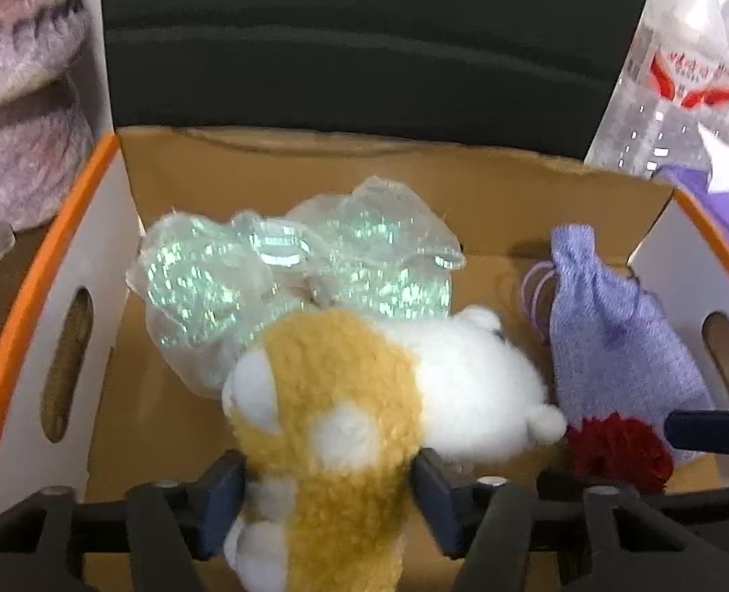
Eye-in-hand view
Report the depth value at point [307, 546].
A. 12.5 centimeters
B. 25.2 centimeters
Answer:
A. 12.5 centimeters
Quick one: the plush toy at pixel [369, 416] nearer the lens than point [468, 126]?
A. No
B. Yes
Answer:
B. Yes
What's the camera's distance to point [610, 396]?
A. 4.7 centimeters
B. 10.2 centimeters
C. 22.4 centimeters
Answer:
C. 22.4 centimeters
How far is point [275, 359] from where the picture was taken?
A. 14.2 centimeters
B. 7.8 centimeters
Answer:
A. 14.2 centimeters
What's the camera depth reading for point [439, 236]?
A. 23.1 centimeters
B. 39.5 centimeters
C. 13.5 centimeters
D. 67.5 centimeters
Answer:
A. 23.1 centimeters
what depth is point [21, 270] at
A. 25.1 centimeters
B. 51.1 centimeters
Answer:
A. 25.1 centimeters
